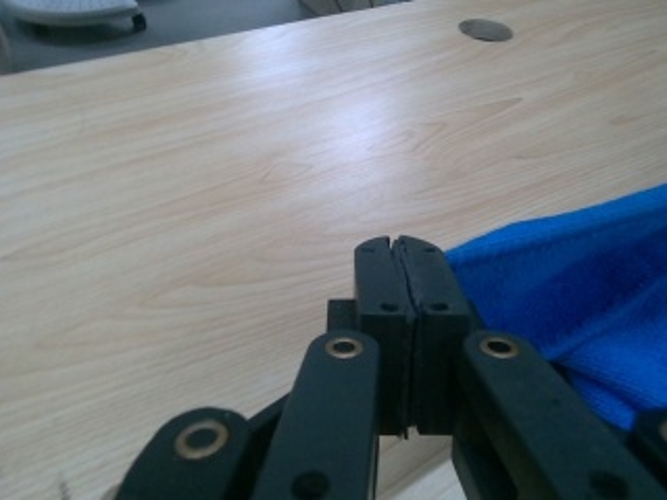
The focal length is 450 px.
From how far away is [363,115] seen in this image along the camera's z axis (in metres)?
0.30

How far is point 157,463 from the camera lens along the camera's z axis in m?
0.06

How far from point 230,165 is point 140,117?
79 millimetres

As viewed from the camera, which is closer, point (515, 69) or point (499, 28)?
point (515, 69)

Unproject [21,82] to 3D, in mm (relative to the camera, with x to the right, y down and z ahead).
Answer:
(-211, -114, 312)

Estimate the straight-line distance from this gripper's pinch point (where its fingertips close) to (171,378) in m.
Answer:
0.10

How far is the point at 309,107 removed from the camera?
30.4 centimetres

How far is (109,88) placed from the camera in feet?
1.02

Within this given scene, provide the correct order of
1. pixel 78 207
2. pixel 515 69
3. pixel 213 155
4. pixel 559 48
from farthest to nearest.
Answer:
1. pixel 559 48
2. pixel 515 69
3. pixel 213 155
4. pixel 78 207

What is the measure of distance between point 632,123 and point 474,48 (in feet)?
0.46

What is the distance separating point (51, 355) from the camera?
178 millimetres

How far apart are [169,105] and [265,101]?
6.2cm

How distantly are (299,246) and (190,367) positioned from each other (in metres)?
0.07

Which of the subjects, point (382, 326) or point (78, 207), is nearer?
point (382, 326)

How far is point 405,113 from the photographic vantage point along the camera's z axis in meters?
0.30

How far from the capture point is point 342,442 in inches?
2.12

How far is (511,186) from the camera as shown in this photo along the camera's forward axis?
0.836ft

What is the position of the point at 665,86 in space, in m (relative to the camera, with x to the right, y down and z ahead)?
(0.262, -0.129, 0.344)

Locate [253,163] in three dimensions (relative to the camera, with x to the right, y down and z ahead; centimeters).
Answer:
(-4.6, -5.0, 26.1)

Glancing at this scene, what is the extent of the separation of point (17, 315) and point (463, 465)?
7.57 inches

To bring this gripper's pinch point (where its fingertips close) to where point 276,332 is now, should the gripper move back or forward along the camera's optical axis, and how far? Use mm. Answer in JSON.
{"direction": "forward", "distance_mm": 74}

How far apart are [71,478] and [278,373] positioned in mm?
74

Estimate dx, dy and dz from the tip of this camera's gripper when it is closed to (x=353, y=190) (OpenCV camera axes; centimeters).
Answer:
(-0.2, -4.0, 13.5)

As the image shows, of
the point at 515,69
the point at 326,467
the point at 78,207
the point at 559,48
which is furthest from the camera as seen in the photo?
the point at 559,48

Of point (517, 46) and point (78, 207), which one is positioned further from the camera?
point (517, 46)

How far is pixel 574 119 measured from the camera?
305 millimetres

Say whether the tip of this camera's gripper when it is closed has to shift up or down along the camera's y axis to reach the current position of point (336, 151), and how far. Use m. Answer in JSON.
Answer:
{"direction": "up", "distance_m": 0.067}
